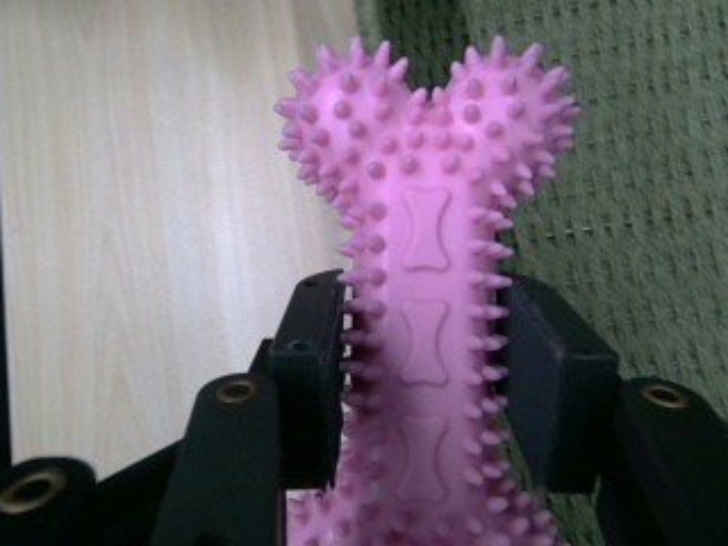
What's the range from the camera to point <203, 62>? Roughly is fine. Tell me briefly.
By my estimate, point <203, 62> is 0.31 m from the camera.

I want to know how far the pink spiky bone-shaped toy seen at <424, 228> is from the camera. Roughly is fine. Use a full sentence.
Measured from the camera, the pink spiky bone-shaped toy seen at <424, 228> is 0.08 m away.

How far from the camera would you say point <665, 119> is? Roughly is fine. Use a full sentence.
From where the picture was taken, point <665, 119> is about 0.27 m away.

